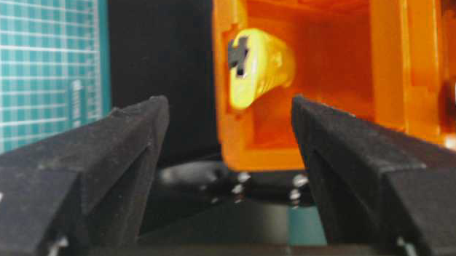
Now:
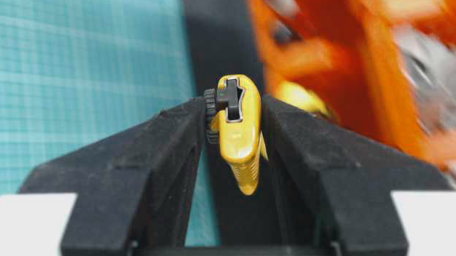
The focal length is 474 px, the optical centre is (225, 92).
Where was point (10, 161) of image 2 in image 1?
out of view
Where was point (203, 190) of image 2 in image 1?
[106, 12]
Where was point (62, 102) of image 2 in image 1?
out of view
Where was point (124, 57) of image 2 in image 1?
out of view
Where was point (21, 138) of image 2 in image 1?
out of view
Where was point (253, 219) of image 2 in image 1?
[174, 65]
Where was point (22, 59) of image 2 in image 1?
out of view
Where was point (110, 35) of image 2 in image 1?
out of view
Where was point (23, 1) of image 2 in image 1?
out of view
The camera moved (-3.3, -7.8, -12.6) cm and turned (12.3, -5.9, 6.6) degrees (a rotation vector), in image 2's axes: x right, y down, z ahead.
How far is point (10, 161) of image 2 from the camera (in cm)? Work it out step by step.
Match in image 1: out of view, so can't triangulate
Depth by eye ~ 36.7 cm
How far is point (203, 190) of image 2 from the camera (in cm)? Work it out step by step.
Match in image 1: (106, 12)
Lens distortion: small
With the camera's turn undone = (106, 12) rotated by (-12.3, 5.9, -6.6) degrees = (155, 126)
Disparity in y = 126 - 190 = -64 px
Pixels from centre = 126 - 92 = 34 px
Depth = (focal length * move down - pixels from centre * move ahead) / disparity = (474 * (-7.8) - 34 * (-12.6)) / (-64) = (-3697.2 - (-428.4)) / (-64) = -3268.8 / (-64) = 51.1 cm
